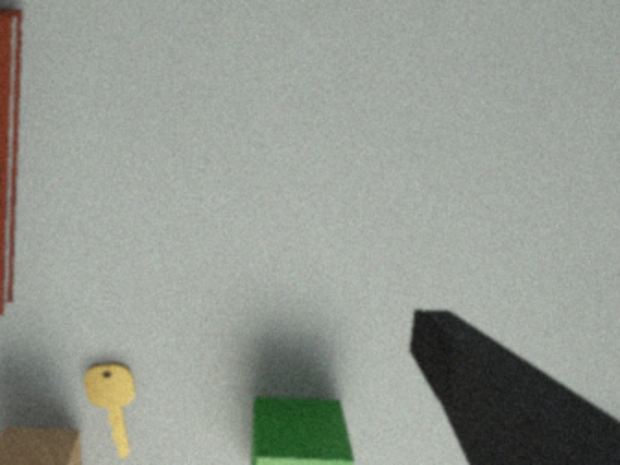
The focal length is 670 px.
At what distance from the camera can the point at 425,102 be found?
0.25 metres

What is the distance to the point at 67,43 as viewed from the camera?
23.2 centimetres

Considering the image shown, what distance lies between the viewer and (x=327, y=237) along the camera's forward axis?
271 mm

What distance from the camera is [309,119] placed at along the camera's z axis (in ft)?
0.83

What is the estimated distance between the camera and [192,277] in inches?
10.71

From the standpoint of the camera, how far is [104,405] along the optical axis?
11.33 inches

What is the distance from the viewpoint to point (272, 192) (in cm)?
26.1

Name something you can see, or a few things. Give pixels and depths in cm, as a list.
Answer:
- key (111, 395): 28.6 cm
